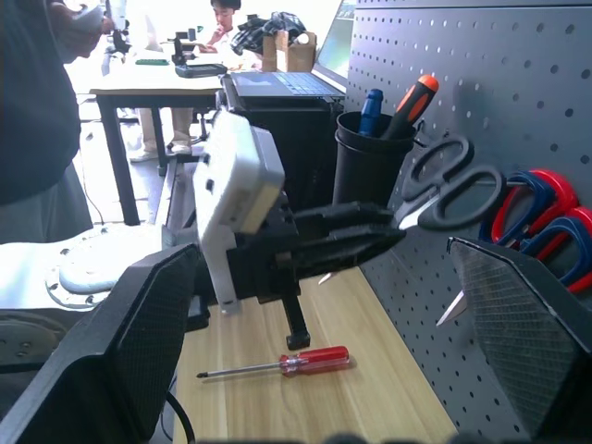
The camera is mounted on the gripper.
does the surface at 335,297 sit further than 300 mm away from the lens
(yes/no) Yes.
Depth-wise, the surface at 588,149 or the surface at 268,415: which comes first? The surface at 588,149.
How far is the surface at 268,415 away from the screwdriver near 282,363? 62 mm.
